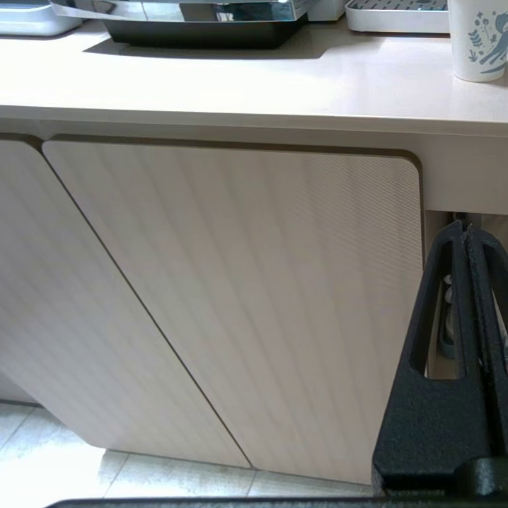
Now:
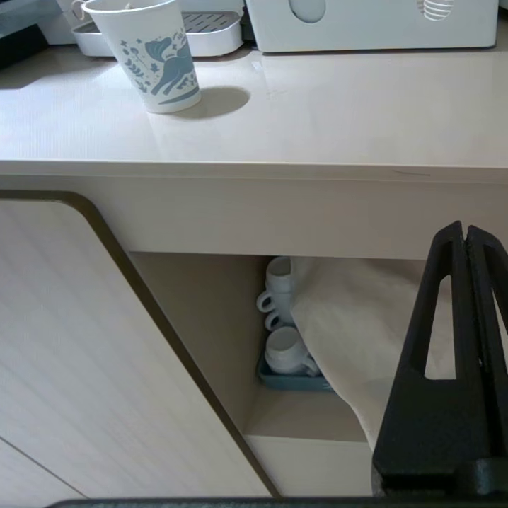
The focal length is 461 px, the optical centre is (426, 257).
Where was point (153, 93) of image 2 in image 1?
[481, 62]
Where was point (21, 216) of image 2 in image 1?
[359, 171]
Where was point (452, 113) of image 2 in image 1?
out of view
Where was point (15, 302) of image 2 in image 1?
[300, 255]
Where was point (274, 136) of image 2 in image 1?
out of view
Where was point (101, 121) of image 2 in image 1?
[425, 87]
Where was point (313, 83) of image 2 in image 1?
out of view
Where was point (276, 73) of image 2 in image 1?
out of view
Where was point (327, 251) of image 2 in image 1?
out of view
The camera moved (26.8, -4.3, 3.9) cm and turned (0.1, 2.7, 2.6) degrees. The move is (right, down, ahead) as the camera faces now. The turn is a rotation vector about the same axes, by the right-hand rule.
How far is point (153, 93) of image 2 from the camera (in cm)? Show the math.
Match in image 1: (481, 62)
Lens distortion: small
Without the rotation = (481, 62) rotated by (-0.1, -2.7, -2.6) degrees = (450, 62)
Shift in x = 450 - 153 = 297 px
Pixels from centre = 450 - 426 = 24 px
Depth = (focal length * move right - pixels from centre * move ahead) / shift = (461 * 26.8 - 24 * 3.9) / 297 = (12354.8 - 93.6) / 297 = 12261.2 / 297 = 41.3 cm
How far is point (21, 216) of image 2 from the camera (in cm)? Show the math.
Match in image 1: (359, 171)
Lens distortion: too large to triangulate
Depth by eye ≈ 40.2 cm
